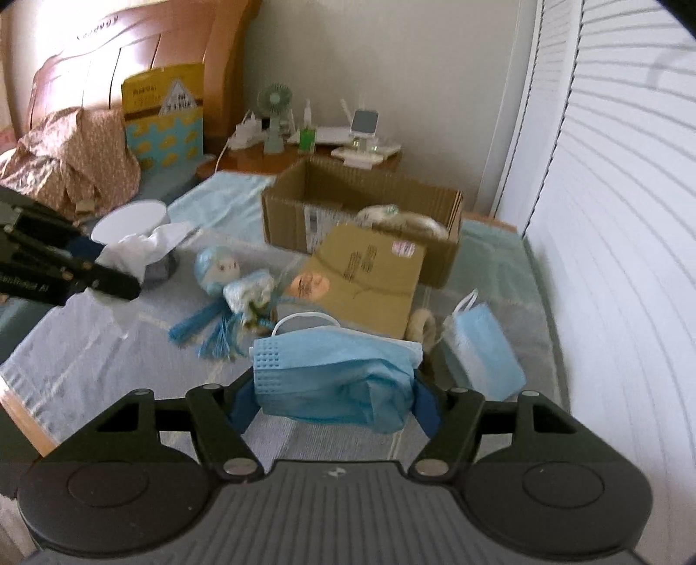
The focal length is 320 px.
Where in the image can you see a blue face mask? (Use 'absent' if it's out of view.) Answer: (335,374)
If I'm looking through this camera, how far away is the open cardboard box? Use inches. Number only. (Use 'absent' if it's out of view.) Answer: 17.6
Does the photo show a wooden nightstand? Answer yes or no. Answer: yes
